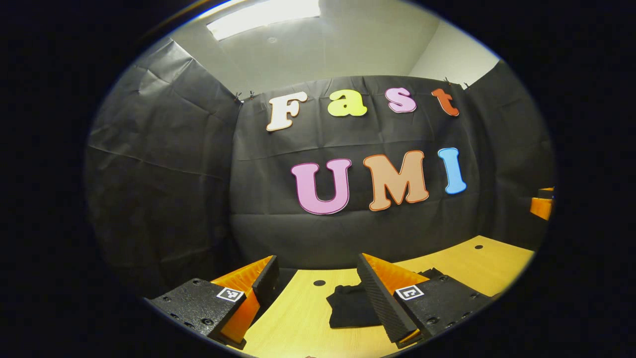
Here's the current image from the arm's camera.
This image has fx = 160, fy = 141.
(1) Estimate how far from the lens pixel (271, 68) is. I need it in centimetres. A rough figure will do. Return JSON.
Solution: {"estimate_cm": 157}
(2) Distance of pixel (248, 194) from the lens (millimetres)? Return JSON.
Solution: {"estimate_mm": 863}
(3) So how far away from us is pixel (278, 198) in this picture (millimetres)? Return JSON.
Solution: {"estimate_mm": 831}
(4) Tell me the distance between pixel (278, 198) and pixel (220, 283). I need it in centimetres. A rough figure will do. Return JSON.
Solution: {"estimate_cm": 78}
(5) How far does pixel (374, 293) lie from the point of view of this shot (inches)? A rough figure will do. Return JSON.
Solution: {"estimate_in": 3}
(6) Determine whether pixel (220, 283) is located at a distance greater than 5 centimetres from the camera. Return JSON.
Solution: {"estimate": true}
